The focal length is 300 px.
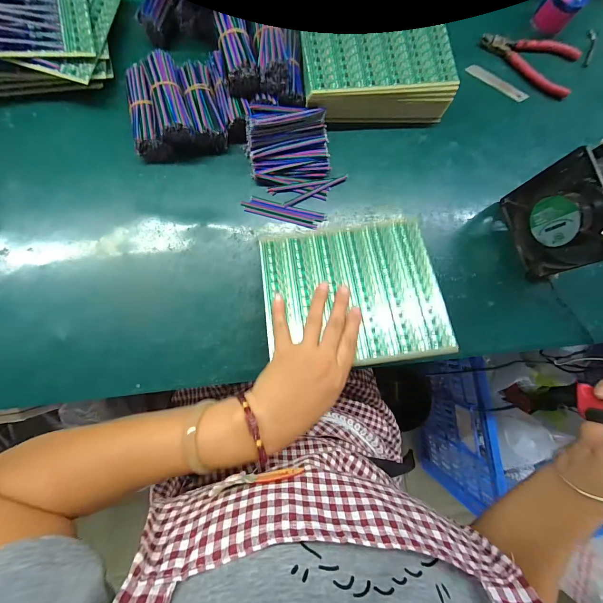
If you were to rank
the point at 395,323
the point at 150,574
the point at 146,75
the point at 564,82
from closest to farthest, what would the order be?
the point at 150,574 → the point at 395,323 → the point at 146,75 → the point at 564,82

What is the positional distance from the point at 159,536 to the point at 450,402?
810 millimetres

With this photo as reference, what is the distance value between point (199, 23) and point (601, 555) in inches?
58.38

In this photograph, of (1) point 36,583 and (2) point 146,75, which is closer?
(1) point 36,583

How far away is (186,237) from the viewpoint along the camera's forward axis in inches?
14.73

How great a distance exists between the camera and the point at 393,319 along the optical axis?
324 mm

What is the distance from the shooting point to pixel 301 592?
0.566 ft

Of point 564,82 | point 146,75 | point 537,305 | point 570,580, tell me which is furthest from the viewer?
point 570,580

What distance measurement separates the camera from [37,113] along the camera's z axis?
0.379 m

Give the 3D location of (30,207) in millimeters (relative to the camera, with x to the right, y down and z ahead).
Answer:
(-329, -114, 362)

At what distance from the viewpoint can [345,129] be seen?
1.392 feet

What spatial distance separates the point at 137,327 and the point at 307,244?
0.737 ft

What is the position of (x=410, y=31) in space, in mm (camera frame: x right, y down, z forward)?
(141, -350, 387)

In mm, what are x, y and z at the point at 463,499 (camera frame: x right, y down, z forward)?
(435, 531, 802)

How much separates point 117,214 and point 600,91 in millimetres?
724

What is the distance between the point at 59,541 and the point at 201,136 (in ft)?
1.347

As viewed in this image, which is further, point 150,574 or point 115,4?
point 115,4

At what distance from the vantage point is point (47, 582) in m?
0.190

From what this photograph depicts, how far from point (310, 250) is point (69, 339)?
29.5 cm

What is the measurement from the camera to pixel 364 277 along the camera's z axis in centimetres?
34.2

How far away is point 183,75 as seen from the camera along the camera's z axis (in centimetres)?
37.8

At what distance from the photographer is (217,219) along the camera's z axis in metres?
0.381

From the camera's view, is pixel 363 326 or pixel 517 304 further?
pixel 517 304
